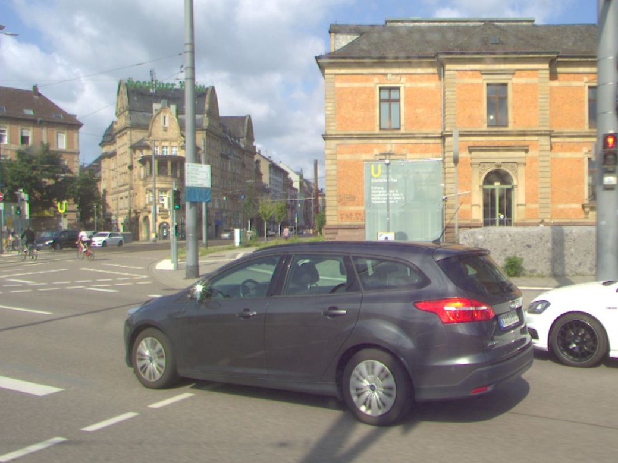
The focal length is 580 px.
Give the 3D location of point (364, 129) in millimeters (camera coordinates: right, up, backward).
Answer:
(3359, 5771, -34363)

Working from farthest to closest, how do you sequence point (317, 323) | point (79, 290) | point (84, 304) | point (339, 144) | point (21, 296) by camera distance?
point (339, 144) > point (79, 290) > point (21, 296) > point (84, 304) > point (317, 323)

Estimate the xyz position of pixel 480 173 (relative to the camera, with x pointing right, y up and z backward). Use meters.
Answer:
(9.89, 3.25, -32.67)

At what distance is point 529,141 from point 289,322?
100.0 feet

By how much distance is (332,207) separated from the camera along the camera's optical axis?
114 ft

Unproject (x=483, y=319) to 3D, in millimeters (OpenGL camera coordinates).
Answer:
(1478, -719, -4793)

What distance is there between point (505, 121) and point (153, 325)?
3007cm

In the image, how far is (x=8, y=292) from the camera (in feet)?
56.9

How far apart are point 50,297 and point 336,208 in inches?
810

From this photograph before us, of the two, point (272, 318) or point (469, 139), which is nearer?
point (272, 318)

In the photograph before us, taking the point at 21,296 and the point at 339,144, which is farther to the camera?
the point at 339,144

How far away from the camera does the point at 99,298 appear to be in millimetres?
15525

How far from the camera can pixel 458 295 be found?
15.4ft

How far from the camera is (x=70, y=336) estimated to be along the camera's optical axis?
9.94m

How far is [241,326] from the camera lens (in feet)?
18.1

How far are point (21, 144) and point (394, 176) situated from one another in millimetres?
74847

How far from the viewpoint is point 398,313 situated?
15.4 feet

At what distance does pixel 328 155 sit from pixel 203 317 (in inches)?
1152

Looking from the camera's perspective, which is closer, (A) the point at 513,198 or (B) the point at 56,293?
(B) the point at 56,293

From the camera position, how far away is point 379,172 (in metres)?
25.4

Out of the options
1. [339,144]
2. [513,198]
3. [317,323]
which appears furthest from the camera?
[339,144]

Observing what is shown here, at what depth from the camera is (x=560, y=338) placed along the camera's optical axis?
6.66 meters

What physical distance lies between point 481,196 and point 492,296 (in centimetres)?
3525
